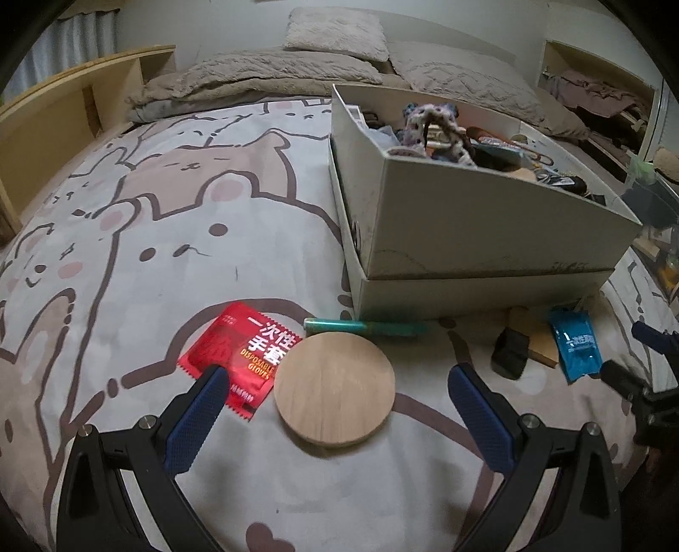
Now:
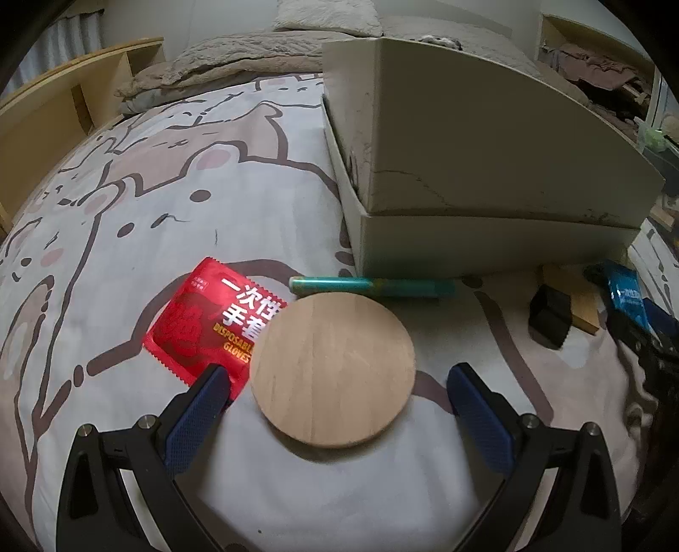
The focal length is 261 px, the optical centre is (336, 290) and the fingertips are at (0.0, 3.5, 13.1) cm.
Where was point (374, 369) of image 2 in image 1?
[365, 389]
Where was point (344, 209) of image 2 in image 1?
[346, 255]
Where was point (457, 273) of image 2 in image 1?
[434, 317]
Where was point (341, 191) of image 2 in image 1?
[343, 238]
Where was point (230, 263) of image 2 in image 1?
[251, 299]
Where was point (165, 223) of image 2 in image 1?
[187, 254]
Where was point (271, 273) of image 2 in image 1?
[286, 311]
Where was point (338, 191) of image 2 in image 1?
[340, 236]
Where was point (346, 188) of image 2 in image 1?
[349, 241]
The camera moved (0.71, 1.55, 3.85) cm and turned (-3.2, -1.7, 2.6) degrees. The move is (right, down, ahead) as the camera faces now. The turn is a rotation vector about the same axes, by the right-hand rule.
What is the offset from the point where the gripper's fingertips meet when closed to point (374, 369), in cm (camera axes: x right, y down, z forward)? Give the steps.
Same point in image 1: (365, 389)
Lens distortion: small
Without the rotation = (365, 389) rotated by (3.2, 1.7, -2.6) degrees = (376, 371)
Parallax in x = 376 - 374 = 2 px, too small to triangulate
Depth ≈ 9.3 cm
Right of the camera = (x - centre x) * depth / focal length = (374 - 336) * 9.3 / 261 = 1.4 cm
Down from the camera = (y - centre y) * depth / focal length = (369 - 290) * 9.3 / 261 = 2.8 cm
Offset = (right, down, depth) - fingertips = (1.4, 2.8, 9.3) - (0.0, 3.5, 13.1) = (1.4, -0.7, -3.8) cm
Would closing now pinch that exact spot? maybe
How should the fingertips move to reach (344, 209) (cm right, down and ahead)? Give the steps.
Same point in image 1: (346, 255)
Lens distortion: too large to triangulate
Depth ≈ 16.3 cm
Right of the camera ≈ 0.5 cm
Down from the camera ≈ -5.3 cm
Offset = (right, down, depth) - fingertips = (0.5, -5.3, 16.3) - (0.0, 3.5, 13.1) = (0.5, -8.8, 3.2) cm
Would closing now pinch that exact spot? no
